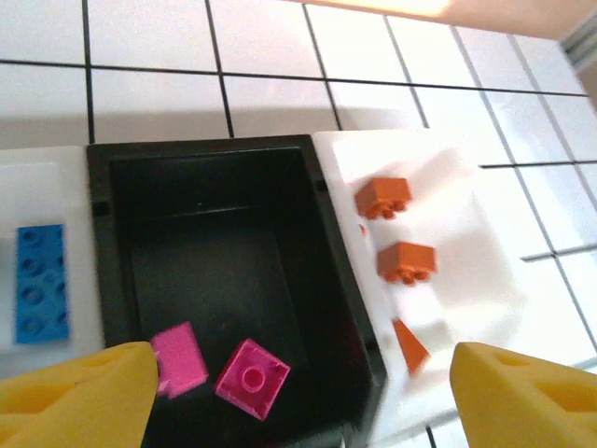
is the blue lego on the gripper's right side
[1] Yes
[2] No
2

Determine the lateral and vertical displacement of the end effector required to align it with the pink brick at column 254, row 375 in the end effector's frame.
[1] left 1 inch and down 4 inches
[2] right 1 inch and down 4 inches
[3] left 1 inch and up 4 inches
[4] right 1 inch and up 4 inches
1

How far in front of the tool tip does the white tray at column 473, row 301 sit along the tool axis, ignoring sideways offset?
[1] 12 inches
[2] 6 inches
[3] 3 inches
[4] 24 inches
2

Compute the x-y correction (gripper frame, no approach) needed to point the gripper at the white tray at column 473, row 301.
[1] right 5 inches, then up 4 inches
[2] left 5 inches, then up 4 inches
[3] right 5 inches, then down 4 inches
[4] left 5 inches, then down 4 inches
3

